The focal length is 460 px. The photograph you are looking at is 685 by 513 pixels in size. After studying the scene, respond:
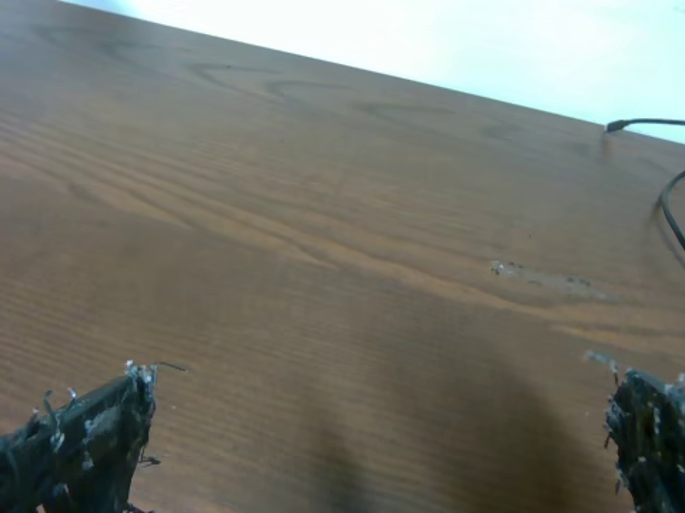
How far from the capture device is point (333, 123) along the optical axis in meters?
0.46

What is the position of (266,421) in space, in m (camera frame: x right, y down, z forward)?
(-0.036, 0.079, 0.224)

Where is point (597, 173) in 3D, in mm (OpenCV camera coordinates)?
(247, -81, 432)

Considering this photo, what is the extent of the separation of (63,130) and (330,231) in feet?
0.82

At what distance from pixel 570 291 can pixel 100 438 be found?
0.30 m

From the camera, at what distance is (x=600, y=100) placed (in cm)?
50.9

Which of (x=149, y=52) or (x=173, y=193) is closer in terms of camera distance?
(x=173, y=193)

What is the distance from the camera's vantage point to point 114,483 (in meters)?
0.09

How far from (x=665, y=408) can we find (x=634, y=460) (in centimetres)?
1.6

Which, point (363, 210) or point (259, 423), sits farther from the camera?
point (363, 210)

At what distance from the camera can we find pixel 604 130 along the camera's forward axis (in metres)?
0.51

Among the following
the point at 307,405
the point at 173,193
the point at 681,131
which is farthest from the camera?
the point at 681,131

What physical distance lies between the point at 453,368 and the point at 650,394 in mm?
179

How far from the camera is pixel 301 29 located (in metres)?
0.57

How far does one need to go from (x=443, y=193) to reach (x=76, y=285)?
0.882 feet

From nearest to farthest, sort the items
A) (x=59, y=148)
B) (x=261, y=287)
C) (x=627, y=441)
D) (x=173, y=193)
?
(x=627, y=441), (x=261, y=287), (x=173, y=193), (x=59, y=148)

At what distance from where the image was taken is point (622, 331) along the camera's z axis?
0.28m

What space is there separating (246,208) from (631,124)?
45.6 centimetres

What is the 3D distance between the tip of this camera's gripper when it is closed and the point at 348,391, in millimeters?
149

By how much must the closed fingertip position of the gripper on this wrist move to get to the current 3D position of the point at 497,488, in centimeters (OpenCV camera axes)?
(6.5, 7.2, 11.3)

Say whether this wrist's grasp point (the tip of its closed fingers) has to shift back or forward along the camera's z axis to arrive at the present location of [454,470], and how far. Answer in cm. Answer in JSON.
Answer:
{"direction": "forward", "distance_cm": 11.8}

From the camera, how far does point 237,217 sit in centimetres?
33.6

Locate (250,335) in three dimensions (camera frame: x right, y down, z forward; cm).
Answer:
(-5.0, 4.4, 26.0)

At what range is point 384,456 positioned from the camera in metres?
0.22

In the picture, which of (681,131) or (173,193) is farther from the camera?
(681,131)

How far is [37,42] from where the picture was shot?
0.53 metres

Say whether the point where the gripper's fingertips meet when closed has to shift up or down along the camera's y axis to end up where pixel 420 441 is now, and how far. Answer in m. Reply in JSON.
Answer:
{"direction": "down", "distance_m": 0.055}
